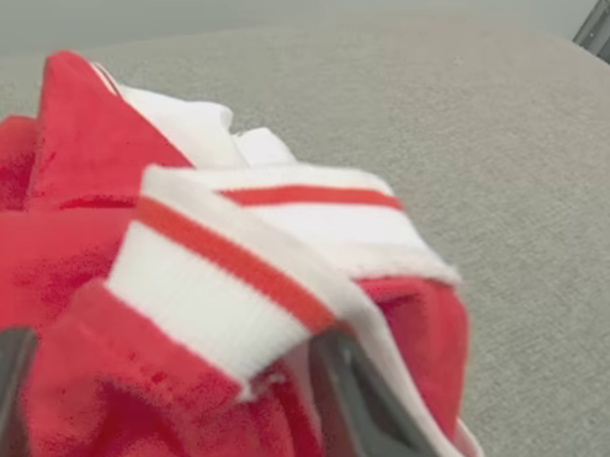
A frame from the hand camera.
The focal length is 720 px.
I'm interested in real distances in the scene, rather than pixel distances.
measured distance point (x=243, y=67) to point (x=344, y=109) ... 2.3 inches.
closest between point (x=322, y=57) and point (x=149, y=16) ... Point (x=322, y=57).
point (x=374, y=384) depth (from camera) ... 3.5 inches.
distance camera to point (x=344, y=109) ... 15.1 inches.
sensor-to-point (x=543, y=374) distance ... 10.9 inches.
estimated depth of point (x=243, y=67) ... 15.4 inches.
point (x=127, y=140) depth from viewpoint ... 6.0 inches.
